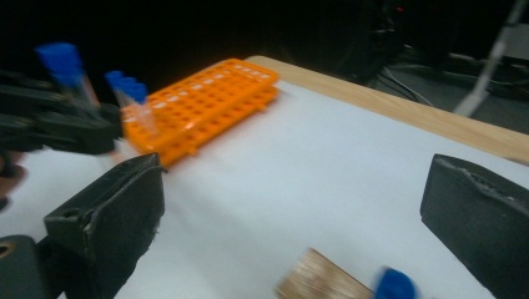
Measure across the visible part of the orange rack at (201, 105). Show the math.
Physical size: about 23.9 cm
Edge pixels: (132, 144), (274, 73)
Apparent size = sqrt((274 - 132)^2 + (144 - 73)^2) = 159 px
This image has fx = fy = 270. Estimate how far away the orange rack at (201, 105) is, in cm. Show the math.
Depth = focal length * physical size / apparent size = 270 * 23.9 / 159 = 40.6 cm
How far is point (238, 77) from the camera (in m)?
0.45
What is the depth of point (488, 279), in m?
0.07
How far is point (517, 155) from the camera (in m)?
0.35
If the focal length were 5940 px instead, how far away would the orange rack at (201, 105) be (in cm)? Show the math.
Depth = focal length * physical size / apparent size = 5940 * 23.9 / 159 = 892.9 cm
